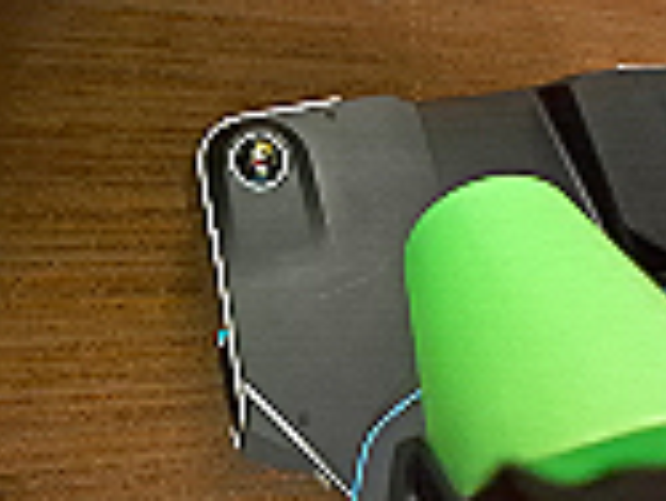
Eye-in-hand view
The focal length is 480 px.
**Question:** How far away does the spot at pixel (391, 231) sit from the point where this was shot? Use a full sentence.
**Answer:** In camera coordinates, the spot at pixel (391, 231) has a depth of 46.1 centimetres.

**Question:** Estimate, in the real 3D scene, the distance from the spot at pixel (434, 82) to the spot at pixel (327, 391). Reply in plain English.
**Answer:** Straight-line distance, the spot at pixel (434, 82) to the spot at pixel (327, 391): 41.9 centimetres.

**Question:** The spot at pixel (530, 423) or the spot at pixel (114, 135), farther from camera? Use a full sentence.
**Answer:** Of the spot at pixel (530, 423) and the spot at pixel (114, 135), the more distant from the viewpoint is the spot at pixel (114, 135).

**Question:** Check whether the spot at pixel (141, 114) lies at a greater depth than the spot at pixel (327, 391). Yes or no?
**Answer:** Yes.

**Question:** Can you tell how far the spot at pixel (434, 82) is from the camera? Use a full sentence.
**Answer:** The distance from the camera to the spot at pixel (434, 82) is 62.0 centimetres.

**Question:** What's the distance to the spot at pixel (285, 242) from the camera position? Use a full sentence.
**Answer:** Seen from the camera, the spot at pixel (285, 242) lies at a depth of 44.4 centimetres.

